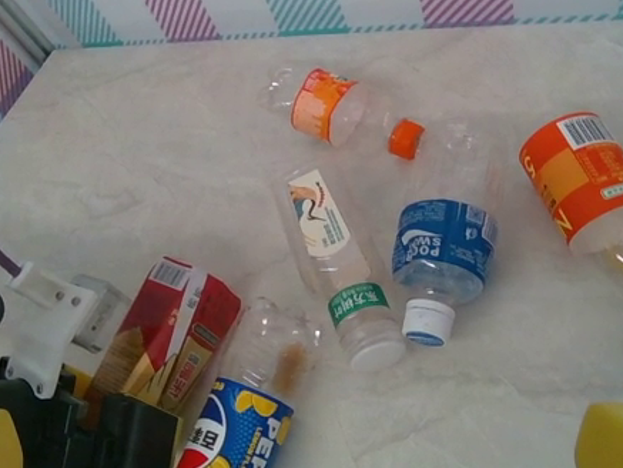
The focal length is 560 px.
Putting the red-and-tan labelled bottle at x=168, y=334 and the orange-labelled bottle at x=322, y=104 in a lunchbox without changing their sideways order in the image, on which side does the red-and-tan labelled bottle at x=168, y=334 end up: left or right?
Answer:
left
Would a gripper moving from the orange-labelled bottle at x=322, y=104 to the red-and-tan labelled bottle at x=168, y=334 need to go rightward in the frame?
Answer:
no
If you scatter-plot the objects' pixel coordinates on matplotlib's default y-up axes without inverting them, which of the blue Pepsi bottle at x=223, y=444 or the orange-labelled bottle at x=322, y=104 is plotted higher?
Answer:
the blue Pepsi bottle
